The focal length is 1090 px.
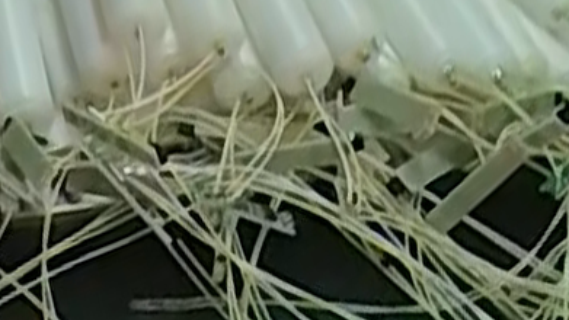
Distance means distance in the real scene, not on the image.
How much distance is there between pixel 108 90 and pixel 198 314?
0.074 m

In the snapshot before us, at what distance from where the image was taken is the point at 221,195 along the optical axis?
292mm

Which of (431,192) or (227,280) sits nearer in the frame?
(227,280)

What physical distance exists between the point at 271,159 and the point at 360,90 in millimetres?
53

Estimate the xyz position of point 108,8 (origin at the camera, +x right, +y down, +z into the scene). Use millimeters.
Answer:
(-54, -46, 334)

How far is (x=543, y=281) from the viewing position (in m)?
0.337

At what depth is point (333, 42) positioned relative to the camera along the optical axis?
0.329 meters

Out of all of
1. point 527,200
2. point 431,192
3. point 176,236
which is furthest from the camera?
point 527,200

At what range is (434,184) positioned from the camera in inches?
12.80

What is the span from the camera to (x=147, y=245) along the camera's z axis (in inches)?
12.02

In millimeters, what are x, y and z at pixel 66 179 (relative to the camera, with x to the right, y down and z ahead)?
(-61, 5, 304)

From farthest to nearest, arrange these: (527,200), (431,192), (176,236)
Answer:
(527,200) > (431,192) > (176,236)

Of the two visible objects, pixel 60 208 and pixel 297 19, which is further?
pixel 297 19

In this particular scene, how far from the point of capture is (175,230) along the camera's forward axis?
11.37 inches

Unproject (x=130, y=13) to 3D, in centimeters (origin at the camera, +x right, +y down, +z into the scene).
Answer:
(-4.6, -4.3, 32.4)

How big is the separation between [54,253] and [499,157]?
12.7cm

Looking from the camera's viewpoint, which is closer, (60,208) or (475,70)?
(60,208)

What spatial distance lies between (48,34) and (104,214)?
121 mm

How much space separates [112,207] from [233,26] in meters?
0.066

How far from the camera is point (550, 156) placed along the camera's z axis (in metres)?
0.332

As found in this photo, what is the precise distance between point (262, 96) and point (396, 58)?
0.048 metres

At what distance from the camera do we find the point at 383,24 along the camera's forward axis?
1.147ft

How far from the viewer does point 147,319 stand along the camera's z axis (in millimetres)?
331
